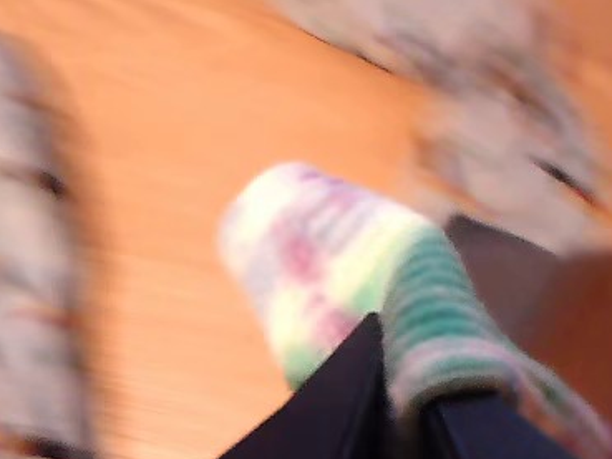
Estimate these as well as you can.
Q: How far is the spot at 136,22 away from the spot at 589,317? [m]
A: Roughly 0.235 metres.
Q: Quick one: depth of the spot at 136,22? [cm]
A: Depth: 34.7 centimetres.
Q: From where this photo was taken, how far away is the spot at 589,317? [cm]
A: That's 28.4 centimetres.
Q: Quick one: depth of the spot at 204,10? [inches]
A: About 13.6 inches from the camera.
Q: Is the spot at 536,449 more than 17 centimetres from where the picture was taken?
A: No
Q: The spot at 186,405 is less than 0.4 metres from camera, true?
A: Yes
